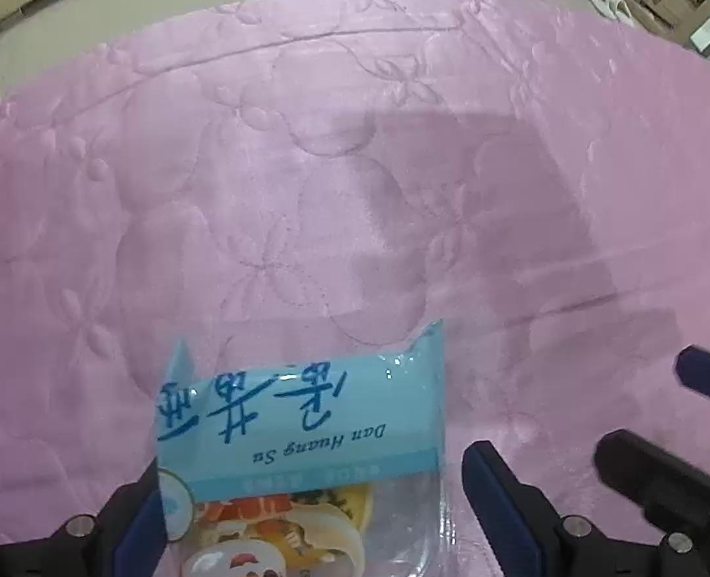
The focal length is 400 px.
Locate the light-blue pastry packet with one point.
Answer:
(303, 472)

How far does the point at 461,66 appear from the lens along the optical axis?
6.35 inches

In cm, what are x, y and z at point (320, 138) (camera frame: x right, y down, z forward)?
(-1.2, -5.5, 14.0)

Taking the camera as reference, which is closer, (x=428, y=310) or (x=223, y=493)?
(x=223, y=493)

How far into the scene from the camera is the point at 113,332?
0.369 ft

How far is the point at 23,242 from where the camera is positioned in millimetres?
115

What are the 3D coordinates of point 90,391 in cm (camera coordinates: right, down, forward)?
(-8.5, 3.1, 10.6)

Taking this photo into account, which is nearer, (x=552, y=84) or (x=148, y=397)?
(x=148, y=397)

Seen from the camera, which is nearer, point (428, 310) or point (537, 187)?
point (428, 310)

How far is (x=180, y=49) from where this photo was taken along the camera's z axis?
0.478 ft

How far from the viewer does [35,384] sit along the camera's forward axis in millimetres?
103

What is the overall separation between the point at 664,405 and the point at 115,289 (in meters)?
0.224

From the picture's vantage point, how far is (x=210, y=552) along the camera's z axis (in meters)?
0.072

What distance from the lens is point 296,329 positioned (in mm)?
121

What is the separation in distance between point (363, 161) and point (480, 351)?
0.254 feet

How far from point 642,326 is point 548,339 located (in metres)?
0.056

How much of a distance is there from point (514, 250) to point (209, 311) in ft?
0.353

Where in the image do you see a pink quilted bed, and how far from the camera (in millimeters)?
[320, 191], 134 millimeters

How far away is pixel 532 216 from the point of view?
0.144 metres
